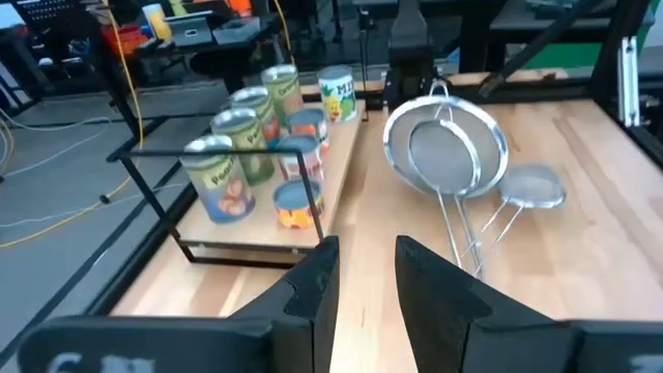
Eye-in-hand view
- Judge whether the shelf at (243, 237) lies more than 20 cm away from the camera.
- Yes.
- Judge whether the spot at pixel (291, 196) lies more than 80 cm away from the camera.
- No.
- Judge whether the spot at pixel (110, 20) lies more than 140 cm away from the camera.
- Yes.
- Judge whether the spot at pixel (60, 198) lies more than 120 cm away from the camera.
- Yes.
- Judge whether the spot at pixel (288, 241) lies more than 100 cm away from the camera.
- No.
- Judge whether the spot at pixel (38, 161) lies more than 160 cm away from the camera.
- Yes.
